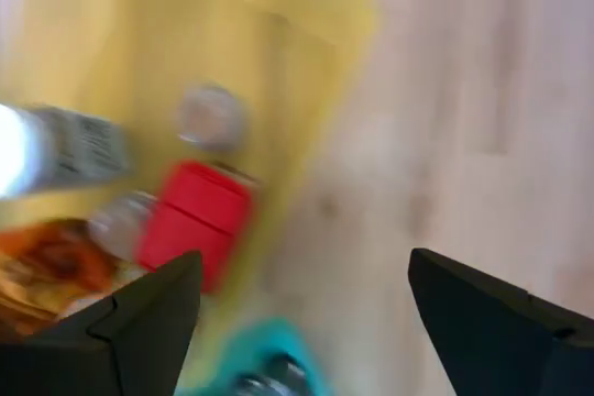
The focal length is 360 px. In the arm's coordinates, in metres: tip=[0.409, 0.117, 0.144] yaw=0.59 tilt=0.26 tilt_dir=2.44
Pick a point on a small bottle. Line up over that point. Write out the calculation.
Small bottle: at (12, 152)
Going straight down, the gripper lands at: (303, 207)
Gap right in the picture ≈ -0.135 m
Gap up in the picture ≈ 0.037 m
Picture right, in the arm's axes = (cos(yaw), sin(yaw)) = (cos(0.59), sin(0.59)) = (0.831, 0.556)
Picture up, in the arm's axes = (-sin(yaw), cos(yaw)) = (-0.556, 0.831)
Move = gap right * picture right + gap up * picture up = -0.135 * (0.831, 0.556) + 0.037 * (-0.556, 0.831) = (-0.133, -0.044) m
Target = tip + move = (0.409, 0.117) + (-0.133, -0.044) = (0.276, 0.073) m
Length of the move = sqrt((-0.133)^2 + (-0.044)^2) = 0.140 m
Lined up already (within 0.02 m)? 0.140 >= 0.02, so no
